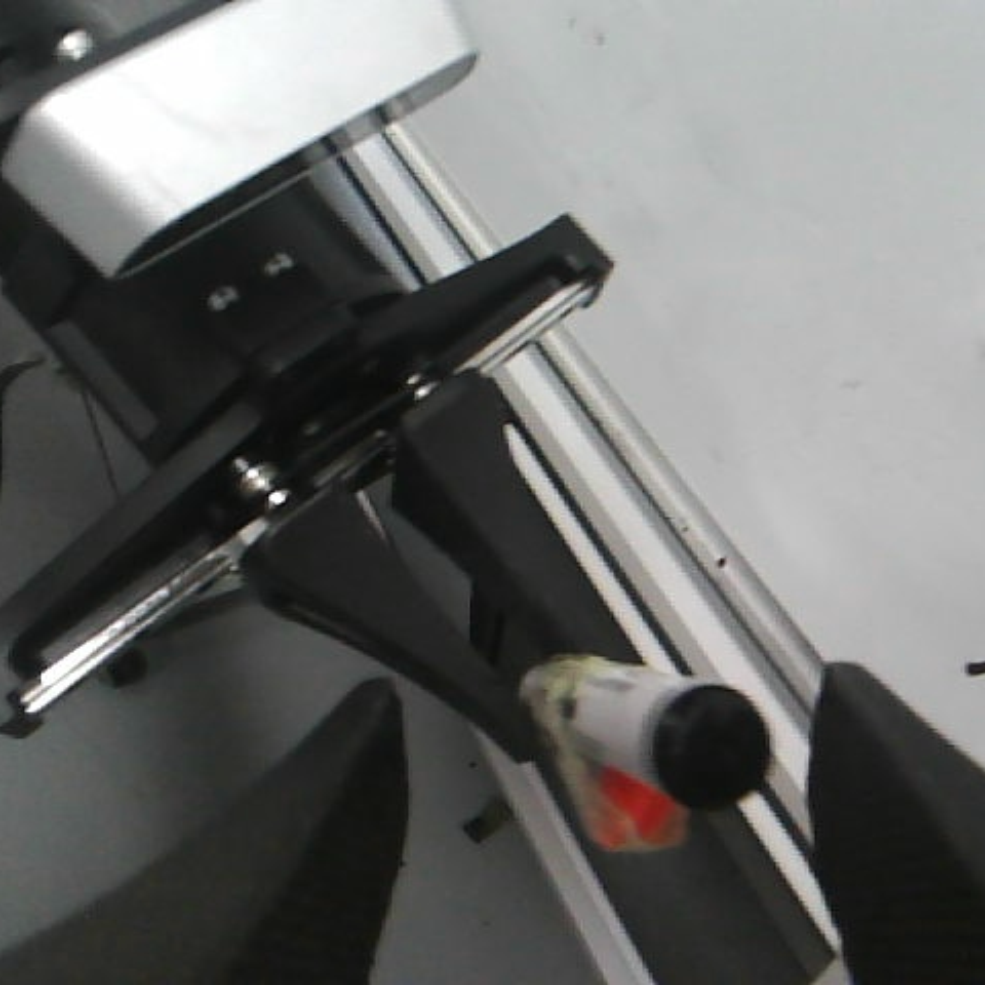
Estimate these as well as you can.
How should I move, left or right, to get my gripper in line with the whiteboard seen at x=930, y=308? Answer: right
Going 10 inches along the direction the fingers point: short of the whiteboard still? Return a boolean. Answer: false
Which way, up or down in its own camera frame, should the end effector shift to point directly at the whiteboard? Answer: up
